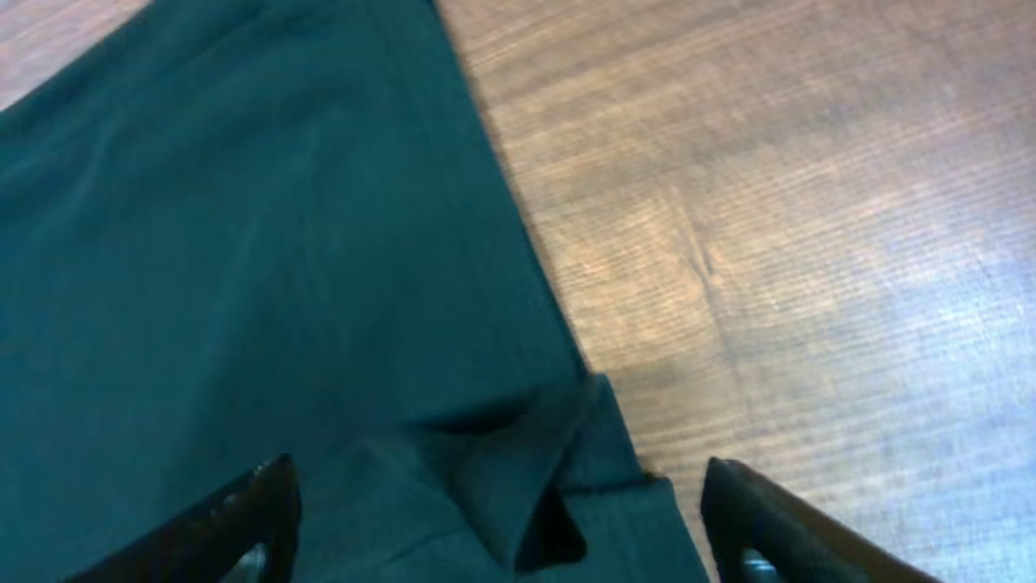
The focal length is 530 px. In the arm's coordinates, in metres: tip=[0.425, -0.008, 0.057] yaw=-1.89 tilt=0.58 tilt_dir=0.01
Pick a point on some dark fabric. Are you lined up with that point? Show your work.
Dark fabric: at (275, 292)
Spot straight below the gripper: (558, 429)
Offset right in the image ≈ -0.102 m
Offset up in the image ≈ 0.044 m
Image right, in the arm's axes = (cos(yaw), sin(yaw)) = (cos(-1.89), sin(-1.89)) = (-0.314, -0.949)
Image up, in the arm's axes = (-sin(yaw), cos(yaw)) = (0.949, -0.314)
Move = offset right × image right + offset up × image up = -0.102 × (-0.314, -0.949) + 0.044 × (0.949, -0.314) = (0.074, 0.083) m
Target = tip + move = (0.425, -0.008) + (0.074, 0.083) = (0.499, 0.075) m
Distance to move = √(0.074² + 0.083²) = 0.111 m
Lined up (within 0.02 m)? 0.111 ≥ 0.02, so no
